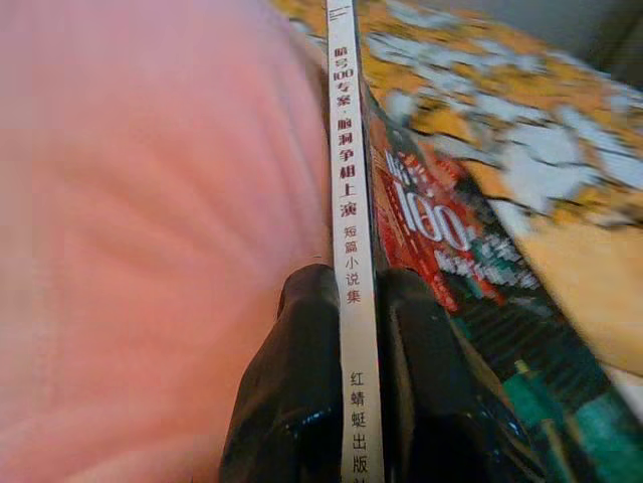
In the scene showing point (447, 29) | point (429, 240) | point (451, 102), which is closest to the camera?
point (429, 240)

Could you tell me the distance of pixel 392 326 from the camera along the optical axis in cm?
7.6

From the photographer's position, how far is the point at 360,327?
8.3 cm

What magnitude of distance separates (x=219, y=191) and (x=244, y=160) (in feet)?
0.04

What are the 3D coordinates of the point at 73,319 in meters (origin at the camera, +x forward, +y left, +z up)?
(0.087, 0.054, -0.016)

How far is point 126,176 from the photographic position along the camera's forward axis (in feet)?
0.35

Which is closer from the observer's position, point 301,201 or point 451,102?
point 301,201

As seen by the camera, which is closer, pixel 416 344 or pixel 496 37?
pixel 416 344

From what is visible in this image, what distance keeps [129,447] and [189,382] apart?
0.01 metres

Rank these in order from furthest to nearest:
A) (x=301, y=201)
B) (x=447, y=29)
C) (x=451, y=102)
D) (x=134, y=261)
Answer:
(x=447, y=29) → (x=451, y=102) → (x=301, y=201) → (x=134, y=261)

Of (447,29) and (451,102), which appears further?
(447,29)

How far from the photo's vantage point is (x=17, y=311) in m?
0.08

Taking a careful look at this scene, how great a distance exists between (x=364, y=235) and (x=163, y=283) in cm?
4.8

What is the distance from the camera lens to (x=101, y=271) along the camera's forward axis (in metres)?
0.09

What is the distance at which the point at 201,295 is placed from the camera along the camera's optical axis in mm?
97

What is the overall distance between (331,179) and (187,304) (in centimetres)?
5.7

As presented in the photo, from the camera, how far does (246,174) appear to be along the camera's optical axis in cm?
11.7

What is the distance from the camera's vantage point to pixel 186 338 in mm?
88

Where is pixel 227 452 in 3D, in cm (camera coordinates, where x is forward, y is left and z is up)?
(6.1, 1.5, -3.2)

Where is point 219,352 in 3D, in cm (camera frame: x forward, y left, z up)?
(9.1, 2.3, -2.4)

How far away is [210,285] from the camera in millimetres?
99

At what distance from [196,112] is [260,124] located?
19 millimetres

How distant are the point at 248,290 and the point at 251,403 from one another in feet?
0.14
